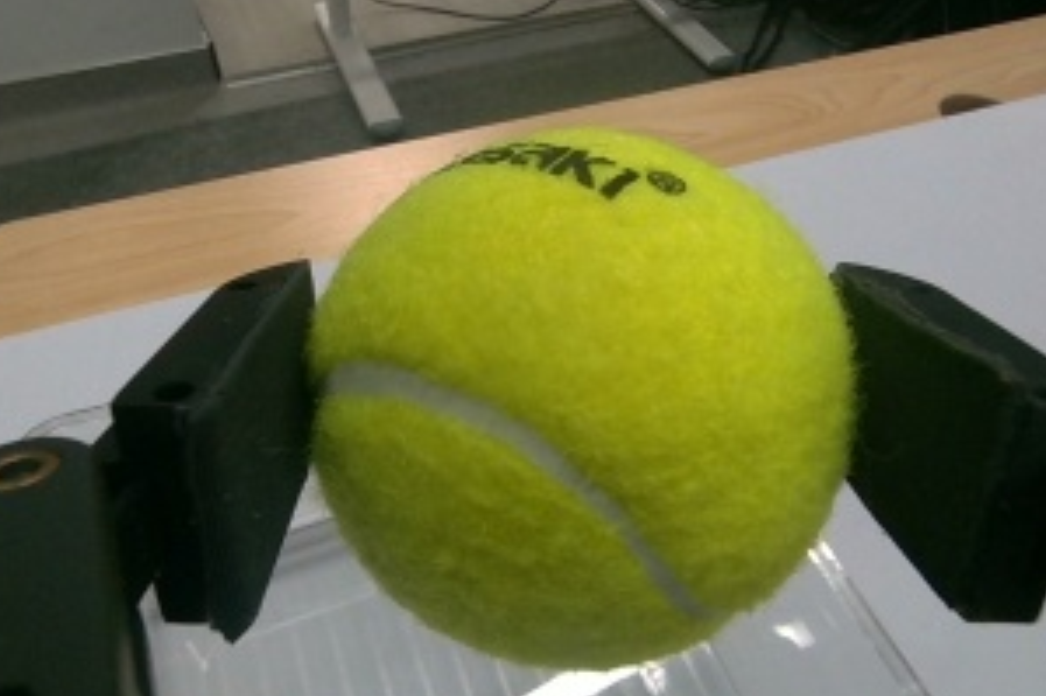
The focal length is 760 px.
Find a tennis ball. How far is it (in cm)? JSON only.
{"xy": [578, 337], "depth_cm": 7.7}
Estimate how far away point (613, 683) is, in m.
0.215
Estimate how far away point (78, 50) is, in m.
1.504
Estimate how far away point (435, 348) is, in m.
0.082
